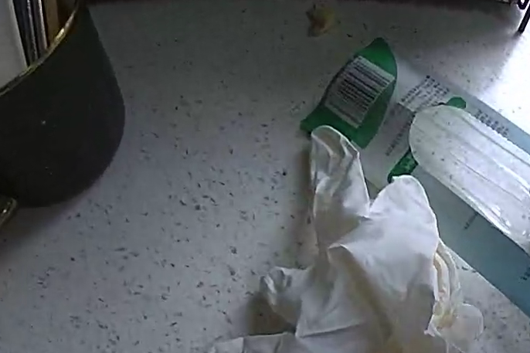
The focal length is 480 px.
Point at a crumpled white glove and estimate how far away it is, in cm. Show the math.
Position in the image: (358, 296)
Edges: (298, 265), (470, 349)
Apparent size = √((470 - 298)² + (349 - 265)²) = 191 px
Actual size ≈ 8.2 cm
Distance = focal length · actual size / apparent size = 480 · 8.2 / 191 = 20.6 cm
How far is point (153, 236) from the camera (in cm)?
24.7
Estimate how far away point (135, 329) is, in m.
0.228
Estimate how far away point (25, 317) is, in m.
0.226
